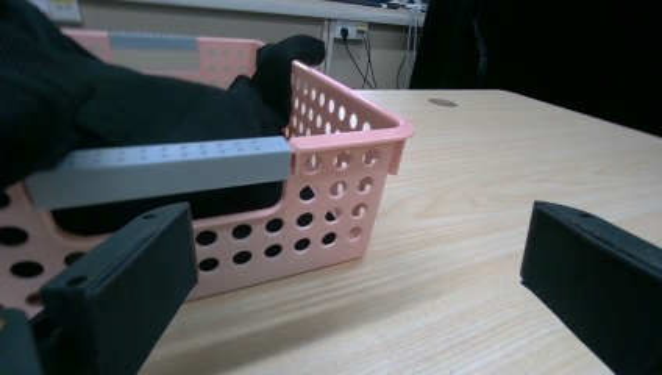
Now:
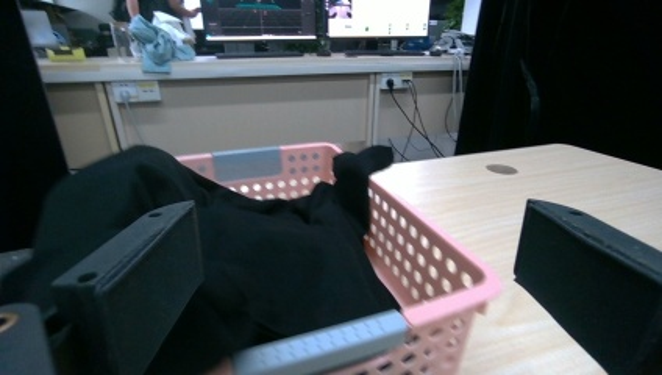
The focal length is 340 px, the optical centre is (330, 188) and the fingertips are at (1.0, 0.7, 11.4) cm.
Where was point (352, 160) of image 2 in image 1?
[276, 47]
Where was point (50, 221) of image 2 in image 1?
out of view
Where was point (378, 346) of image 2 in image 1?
[256, 168]
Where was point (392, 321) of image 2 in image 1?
[273, 143]
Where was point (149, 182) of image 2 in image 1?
out of view
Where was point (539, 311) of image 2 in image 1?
[462, 208]
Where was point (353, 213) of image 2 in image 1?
[274, 106]
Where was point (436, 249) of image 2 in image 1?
[353, 117]
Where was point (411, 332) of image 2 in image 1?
[298, 158]
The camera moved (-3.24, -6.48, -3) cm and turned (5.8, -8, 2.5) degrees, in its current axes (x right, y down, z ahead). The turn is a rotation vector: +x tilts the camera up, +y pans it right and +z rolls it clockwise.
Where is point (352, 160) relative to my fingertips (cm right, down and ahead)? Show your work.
Same point in image 1: (276, 47)
Lens distortion: small
Corrected for the turn = (276, 47) rotated by (-5.8, 8, -2.5) degrees = (320, 89)
Disparity in y = 89 − 160 = -71 px
Pixels from centre = 89 − 188 = -99 px
Depth = (focal length × move down − pixels from centre × move ahead) ÷ disparity = (340 × (-6.48) − (-99) × (-3)) ÷ (-71) = (-2203.2 − 297) ÷ (-71) = -2500.2 ÷ (-71) = 35.2 cm
Right of the camera = (x − centre x) × depth ÷ focal length = (352 − 330) × 35.2 ÷ 340 = 2.3 cm
Down from the camera = (y − centre y) × depth ÷ focal length = (160 − 188) × 35.2 ÷ 340 = -2.9 cm
Offset = (right, down, depth) − fingertips = (2.3, -2.9, 35.2) − (1.0, 0.7, 11.4) = (1.3, -3.6, 23.8) cm
Would the fingertips close on that exact spot? no
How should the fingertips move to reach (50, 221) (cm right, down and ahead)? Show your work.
Same point in image 1: out of view, so can't triangulate
Estimated depth ≈ 20.0 cm
Right of the camera ≈ -16.7 cm
Down from the camera ≈ 2.0 cm
Offset = (right, down, depth) − fingertips = (-16.7, 2.0, 20.0) − (1.0, 0.7, 11.4) = (-17.7, 1.3, 8.6) cm
Would the fingertips close on that exact spot? no
